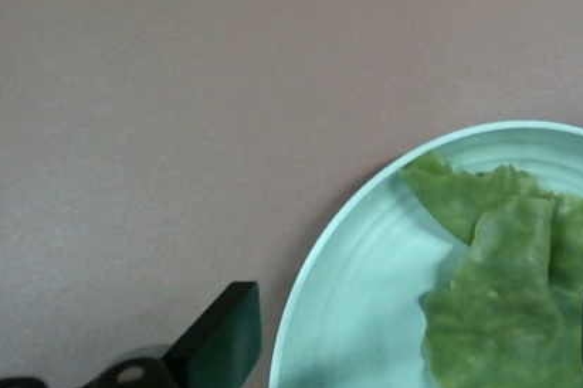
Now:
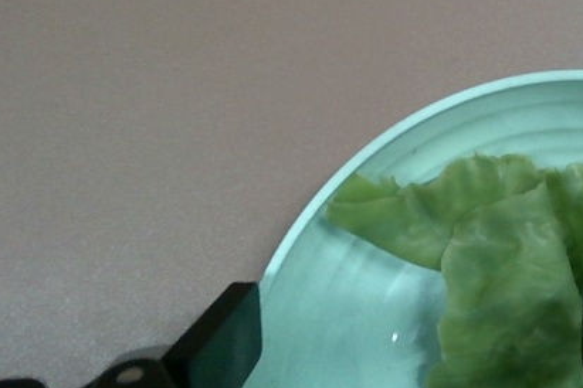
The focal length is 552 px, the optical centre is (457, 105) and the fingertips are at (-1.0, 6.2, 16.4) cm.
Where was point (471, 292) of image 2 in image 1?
[490, 250]
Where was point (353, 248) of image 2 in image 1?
[401, 206]
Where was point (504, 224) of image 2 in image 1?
[526, 215]
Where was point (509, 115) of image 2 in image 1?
[531, 144]
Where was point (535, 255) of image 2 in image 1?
[538, 241]
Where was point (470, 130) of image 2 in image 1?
[502, 147]
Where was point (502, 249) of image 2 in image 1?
[520, 231]
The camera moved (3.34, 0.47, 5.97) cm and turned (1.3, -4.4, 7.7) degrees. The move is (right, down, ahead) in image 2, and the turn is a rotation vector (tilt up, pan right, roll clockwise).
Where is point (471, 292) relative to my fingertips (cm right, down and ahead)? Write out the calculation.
Same point in image 1: (490, 250)
Lens distortion: small
Without the rotation = (490, 250) rotated by (-1.3, 4.4, -7.7) degrees = (553, 256)
Shift in x = 553 - 471 = 82 px
Pixels from centre = 553 - 457 = 96 px
Depth = (focal length * move right - pixels from centre * move ahead) / shift = (552 * 3.34 - 96 * 5.97) / 82 = (1843.68 - 573.12) / 82 = 1270.56 / 82 = 15.5 cm
Right of the camera = (x - centre x) * depth / focal length = (471 - 457) * 15.5 / 552 = 0.4 cm
Down from the camera = (y - centre y) * depth / focal length = (292 - 105) * 15.5 / 552 = 5.3 cm
From the fingertips = (right, down, depth) - fingertips = (0.4, 5.3, 15.5) - (-1.0, 6.2, 16.4) = (1.4, -0.9, -0.9) cm
Between the fingers? yes
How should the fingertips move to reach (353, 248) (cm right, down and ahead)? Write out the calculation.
Same point in image 1: (401, 206)
Lens distortion: small
Without the rotation = (401, 206) rotated by (-1.3, 4.4, -7.7) degrees = (458, 222)
Shift in x = 458 - 353 = 105 px
Pixels from centre = 458 - 457 = 1 px
Depth = (focal length * move right - pixels from centre * move ahead) / shift = (552 * 3.34 - 1 * 5.97) / 105 = (1843.68 - 5.97) / 105 = 1837.71 / 105 = 17.5 cm
Right of the camera = (x - centre x) * depth / focal length = (353 - 457) * 17.5 / 552 = -3.3 cm
Down from the camera = (y - centre y) * depth / focal length = (248 - 105) * 17.5 / 552 = 4.5 cm
From the fingertips = (right, down, depth) - fingertips = (-3.3, 4.5, 17.5) - (-1.0, 6.2, 16.4) = (-2.3, -1.7, 1.1) cm
Between the fingers? maybe
